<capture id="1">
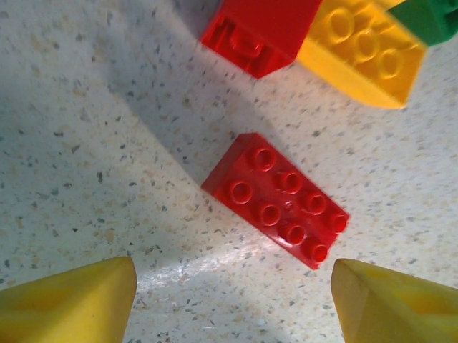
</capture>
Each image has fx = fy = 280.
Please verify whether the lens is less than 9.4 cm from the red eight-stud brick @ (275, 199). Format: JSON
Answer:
{"result": false}
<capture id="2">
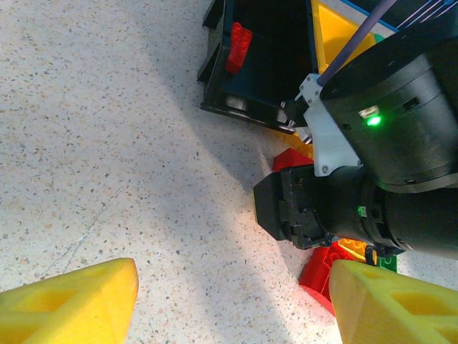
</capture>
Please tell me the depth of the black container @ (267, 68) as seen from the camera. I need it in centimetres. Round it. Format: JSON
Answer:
{"result_cm": 39}
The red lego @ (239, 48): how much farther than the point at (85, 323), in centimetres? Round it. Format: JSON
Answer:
{"result_cm": 28}
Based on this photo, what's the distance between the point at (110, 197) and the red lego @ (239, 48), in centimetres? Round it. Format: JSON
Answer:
{"result_cm": 24}
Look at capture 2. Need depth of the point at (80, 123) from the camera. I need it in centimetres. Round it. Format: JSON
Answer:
{"result_cm": 26}
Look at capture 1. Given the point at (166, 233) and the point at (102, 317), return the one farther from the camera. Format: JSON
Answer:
{"result": "point at (166, 233)"}
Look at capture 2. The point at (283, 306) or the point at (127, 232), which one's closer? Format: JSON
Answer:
{"result": "point at (127, 232)"}
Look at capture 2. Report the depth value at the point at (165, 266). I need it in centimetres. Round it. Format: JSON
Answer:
{"result_cm": 25}
